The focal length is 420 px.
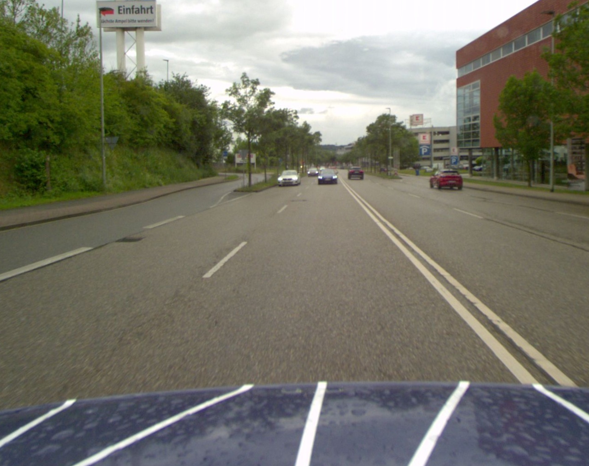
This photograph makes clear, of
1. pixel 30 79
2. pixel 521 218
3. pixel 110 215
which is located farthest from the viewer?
pixel 30 79

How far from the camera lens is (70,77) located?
77.7 feet

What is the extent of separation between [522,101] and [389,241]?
25.6 m

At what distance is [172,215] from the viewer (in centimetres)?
1638

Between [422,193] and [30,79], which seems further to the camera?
[422,193]

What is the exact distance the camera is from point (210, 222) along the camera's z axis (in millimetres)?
13850

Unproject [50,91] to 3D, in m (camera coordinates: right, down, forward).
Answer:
(-11.84, -6.93, 20.58)

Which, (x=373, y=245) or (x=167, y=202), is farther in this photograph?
(x=167, y=202)

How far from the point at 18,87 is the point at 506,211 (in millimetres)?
21362

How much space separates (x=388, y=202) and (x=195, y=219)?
8.43m

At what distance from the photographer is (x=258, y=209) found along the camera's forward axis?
17.4m

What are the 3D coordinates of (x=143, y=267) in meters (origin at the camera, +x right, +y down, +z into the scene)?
(-2.64, 0.56, 7.83)

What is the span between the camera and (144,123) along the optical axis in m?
34.8

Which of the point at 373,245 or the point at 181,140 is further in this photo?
the point at 181,140

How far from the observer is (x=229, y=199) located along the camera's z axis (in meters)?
23.5

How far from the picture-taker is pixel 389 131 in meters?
63.1

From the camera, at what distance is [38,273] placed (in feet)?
25.9

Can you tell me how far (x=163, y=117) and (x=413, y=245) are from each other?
3570 cm

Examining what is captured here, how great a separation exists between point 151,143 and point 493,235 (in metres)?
33.5

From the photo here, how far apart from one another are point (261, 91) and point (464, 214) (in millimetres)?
20513

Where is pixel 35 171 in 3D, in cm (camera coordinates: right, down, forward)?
(-1125, -278, 1904)

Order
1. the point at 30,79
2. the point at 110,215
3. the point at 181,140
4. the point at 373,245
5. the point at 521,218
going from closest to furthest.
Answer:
1. the point at 373,245
2. the point at 521,218
3. the point at 110,215
4. the point at 30,79
5. the point at 181,140

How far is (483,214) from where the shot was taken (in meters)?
14.2
